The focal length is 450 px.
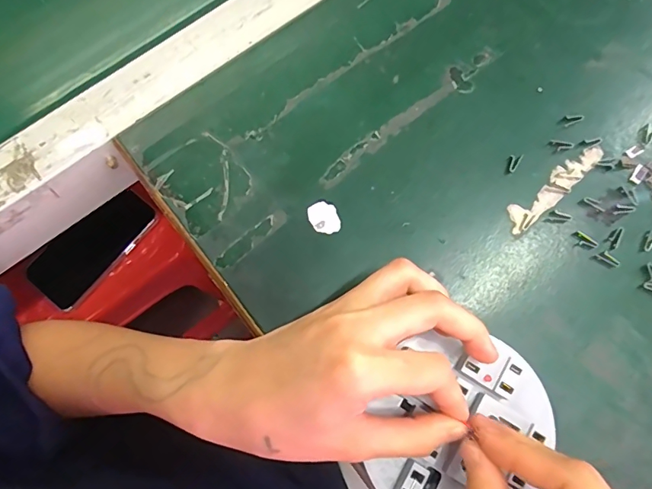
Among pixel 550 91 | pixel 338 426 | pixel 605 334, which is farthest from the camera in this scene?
pixel 550 91

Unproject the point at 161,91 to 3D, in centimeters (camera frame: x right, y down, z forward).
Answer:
(-10.5, -9.8, 28.6)

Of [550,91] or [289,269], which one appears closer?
[289,269]

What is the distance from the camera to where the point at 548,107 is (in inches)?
11.62

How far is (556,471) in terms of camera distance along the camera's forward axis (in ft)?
0.563

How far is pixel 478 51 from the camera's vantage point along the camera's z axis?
0.304 m

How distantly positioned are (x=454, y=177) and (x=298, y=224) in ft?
0.335

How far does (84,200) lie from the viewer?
31.3 centimetres

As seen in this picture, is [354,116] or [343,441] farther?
[354,116]

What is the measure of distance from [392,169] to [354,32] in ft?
0.330

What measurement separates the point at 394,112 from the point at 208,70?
0.407 feet

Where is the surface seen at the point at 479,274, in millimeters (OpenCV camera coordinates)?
(93, 18, 270)

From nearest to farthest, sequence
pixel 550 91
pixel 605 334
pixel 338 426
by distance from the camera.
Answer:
pixel 338 426 < pixel 605 334 < pixel 550 91

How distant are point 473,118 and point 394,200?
78mm

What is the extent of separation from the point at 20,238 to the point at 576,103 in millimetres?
381

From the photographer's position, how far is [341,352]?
18.9 centimetres

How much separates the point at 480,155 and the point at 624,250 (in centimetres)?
10.4

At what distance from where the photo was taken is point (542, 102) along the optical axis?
11.65 inches

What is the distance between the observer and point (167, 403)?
222 mm

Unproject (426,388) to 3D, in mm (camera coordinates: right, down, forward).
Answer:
(44, 63, 195)

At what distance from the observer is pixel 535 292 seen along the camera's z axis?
270mm

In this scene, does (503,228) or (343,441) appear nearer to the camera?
(343,441)

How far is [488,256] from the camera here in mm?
272
